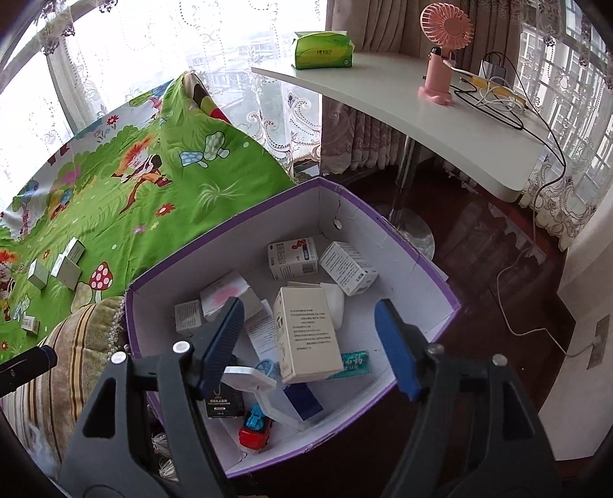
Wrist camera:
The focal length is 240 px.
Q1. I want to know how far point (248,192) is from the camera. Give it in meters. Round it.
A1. 0.31 m

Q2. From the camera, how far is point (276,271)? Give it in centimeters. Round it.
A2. 32 cm

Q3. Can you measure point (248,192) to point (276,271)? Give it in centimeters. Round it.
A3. 12 cm

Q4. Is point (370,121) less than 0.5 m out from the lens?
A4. no

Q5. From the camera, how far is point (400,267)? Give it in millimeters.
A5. 264 mm

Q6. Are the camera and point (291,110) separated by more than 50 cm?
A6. yes

